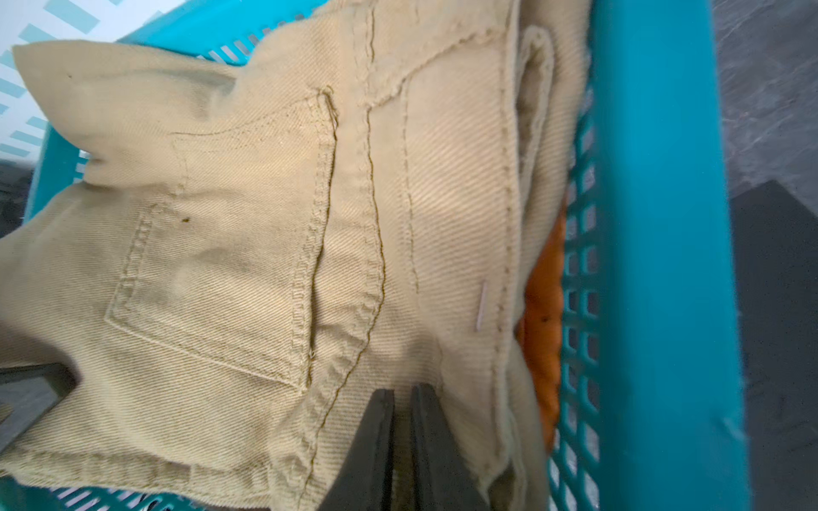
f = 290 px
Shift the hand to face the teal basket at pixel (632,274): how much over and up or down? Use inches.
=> 1.9 inches to the right / 2.2 inches up
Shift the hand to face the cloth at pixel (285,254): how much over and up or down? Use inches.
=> 2.3 inches to the left / 1.0 inches up
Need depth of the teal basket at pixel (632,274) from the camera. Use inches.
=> 2.3 inches
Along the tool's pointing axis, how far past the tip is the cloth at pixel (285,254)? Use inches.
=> 2.3 inches
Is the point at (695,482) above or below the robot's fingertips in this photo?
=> below
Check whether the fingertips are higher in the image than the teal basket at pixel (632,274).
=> no
